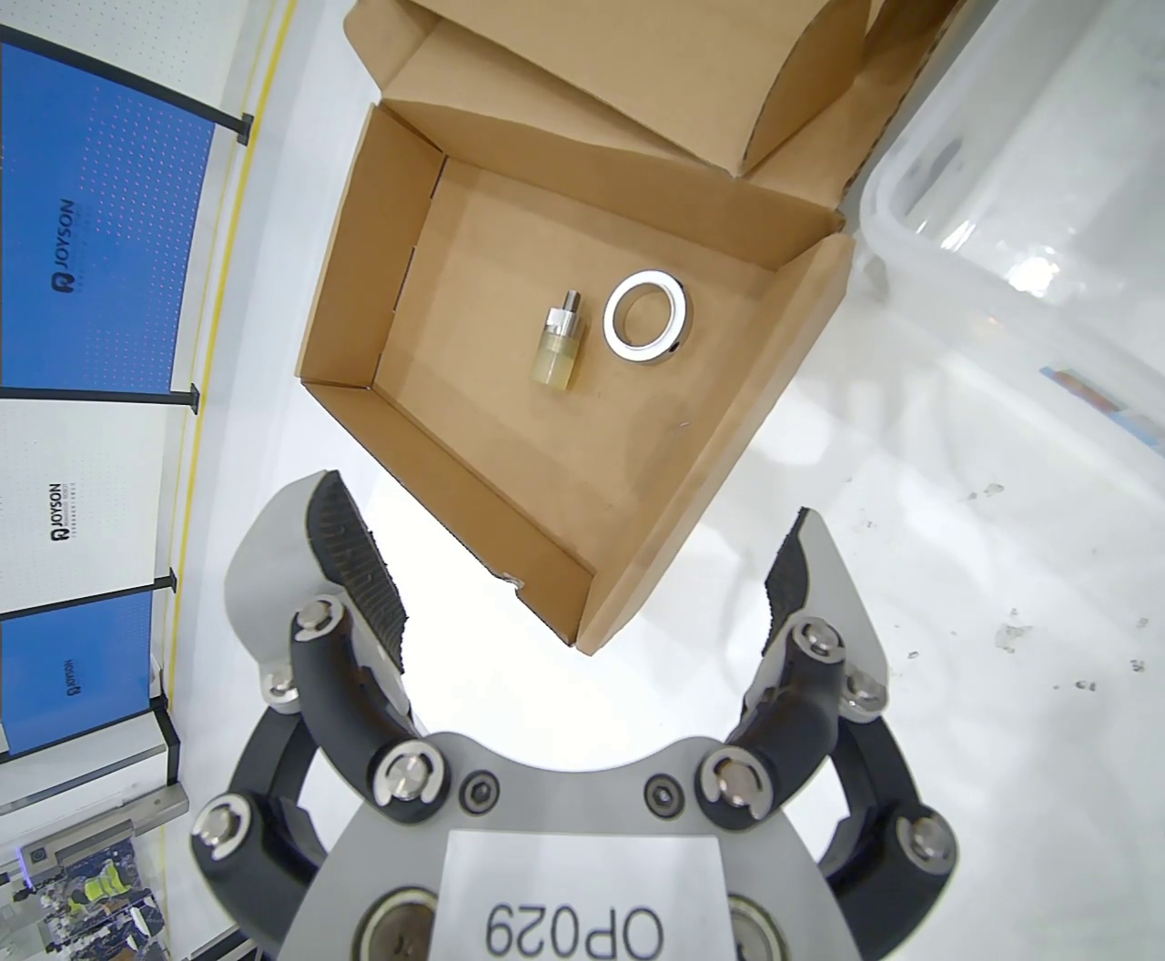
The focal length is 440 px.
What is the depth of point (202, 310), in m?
1.89
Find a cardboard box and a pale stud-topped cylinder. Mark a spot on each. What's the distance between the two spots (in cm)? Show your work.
Cardboard box: at (364, 273), depth ≈ 33.8 cm
Pale stud-topped cylinder: at (557, 350), depth ≈ 26.9 cm
Gap in the image plane ≈ 17.4 cm
Depth gap = 33.8 − 26.9 = 6.9 cm
Total distance = √(gap in the image plane² + depth gap²) = √(17.4² + 6.9²) = 18.7 cm
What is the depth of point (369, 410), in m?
0.35
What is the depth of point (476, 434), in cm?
33.2
